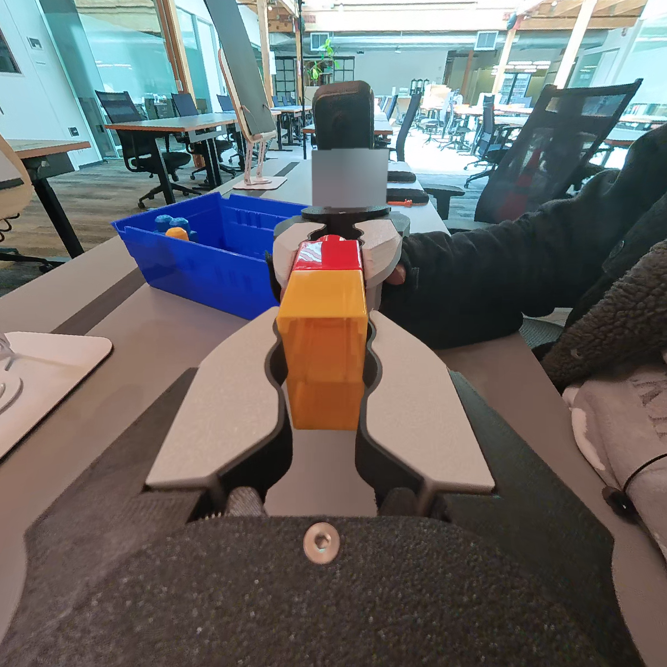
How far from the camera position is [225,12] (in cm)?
90.2

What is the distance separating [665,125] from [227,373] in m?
0.45

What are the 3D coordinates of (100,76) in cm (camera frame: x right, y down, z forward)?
(-364.2, -400.5, 462.7)

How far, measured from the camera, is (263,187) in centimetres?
109.1

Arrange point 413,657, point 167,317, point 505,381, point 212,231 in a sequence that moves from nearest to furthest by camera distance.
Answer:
point 413,657 → point 505,381 → point 167,317 → point 212,231

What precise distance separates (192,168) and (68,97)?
6.900 feet

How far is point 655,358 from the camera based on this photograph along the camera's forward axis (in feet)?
0.86

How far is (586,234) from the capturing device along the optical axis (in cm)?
33.6

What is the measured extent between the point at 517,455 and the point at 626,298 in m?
0.28

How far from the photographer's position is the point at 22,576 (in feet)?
0.61

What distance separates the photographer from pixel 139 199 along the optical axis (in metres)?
3.26

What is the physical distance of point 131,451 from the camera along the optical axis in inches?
2.57

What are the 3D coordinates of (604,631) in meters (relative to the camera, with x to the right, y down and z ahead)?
(0.039, 0.043, 0.044)

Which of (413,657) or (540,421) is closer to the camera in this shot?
(413,657)

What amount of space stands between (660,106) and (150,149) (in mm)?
6350

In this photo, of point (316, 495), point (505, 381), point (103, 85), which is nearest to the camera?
point (316, 495)

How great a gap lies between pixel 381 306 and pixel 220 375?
0.27 m

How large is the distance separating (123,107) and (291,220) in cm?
408.8

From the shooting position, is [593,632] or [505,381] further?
[505,381]

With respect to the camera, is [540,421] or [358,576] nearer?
[358,576]

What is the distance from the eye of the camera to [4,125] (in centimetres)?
379.4

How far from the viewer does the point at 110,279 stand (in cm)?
49.9

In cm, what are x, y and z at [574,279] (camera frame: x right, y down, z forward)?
(28.0, -6.3, 35.8)
